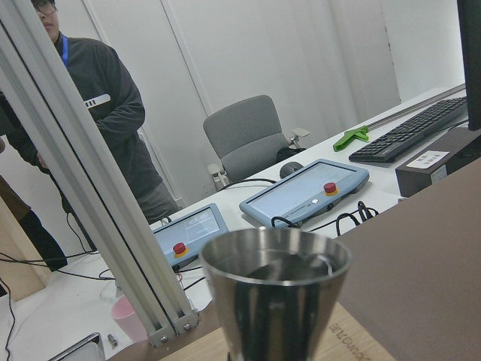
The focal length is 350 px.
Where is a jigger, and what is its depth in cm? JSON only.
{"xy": [289, 289], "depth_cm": 17.9}
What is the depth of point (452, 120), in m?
1.025
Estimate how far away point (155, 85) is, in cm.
223.4
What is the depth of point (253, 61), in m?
2.422
